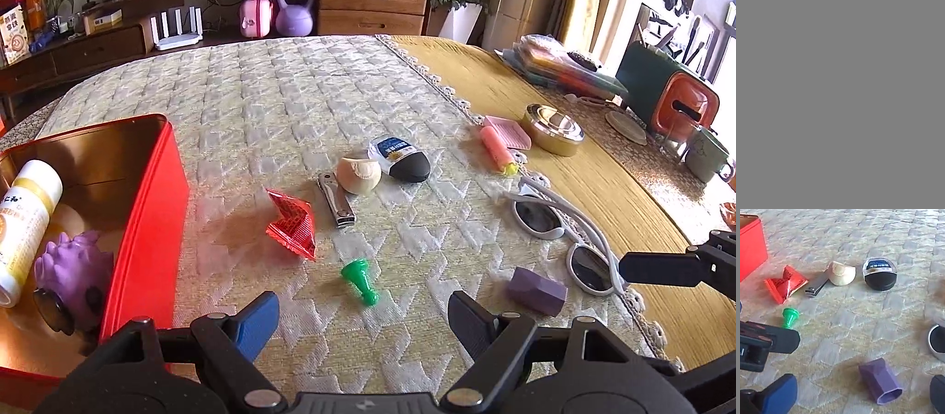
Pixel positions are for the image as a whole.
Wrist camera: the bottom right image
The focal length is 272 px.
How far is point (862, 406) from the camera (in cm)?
19.5
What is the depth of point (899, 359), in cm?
22.9
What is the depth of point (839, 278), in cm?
29.5
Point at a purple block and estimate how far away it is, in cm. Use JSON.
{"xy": [881, 382], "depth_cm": 19.5}
